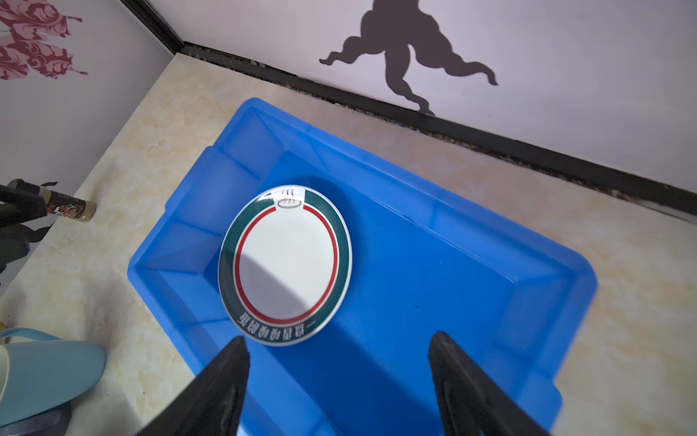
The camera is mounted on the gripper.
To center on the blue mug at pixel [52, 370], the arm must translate left.
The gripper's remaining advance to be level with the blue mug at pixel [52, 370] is 0.131 metres.
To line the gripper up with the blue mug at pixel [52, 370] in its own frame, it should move 0.360 metres left and 0.224 metres down.
